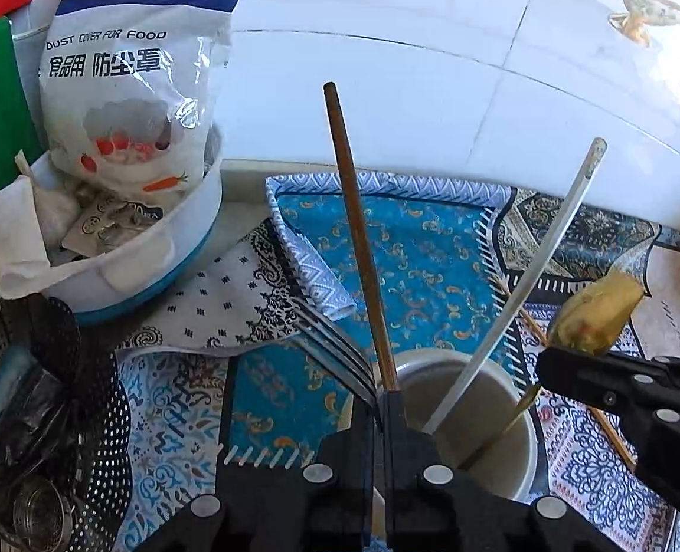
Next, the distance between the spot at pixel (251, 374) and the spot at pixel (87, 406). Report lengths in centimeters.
11.9 cm

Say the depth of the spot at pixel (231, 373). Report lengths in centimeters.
24.2 cm

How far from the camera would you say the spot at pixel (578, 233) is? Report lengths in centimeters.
34.5 cm

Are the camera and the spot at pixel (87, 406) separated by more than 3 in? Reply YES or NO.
YES

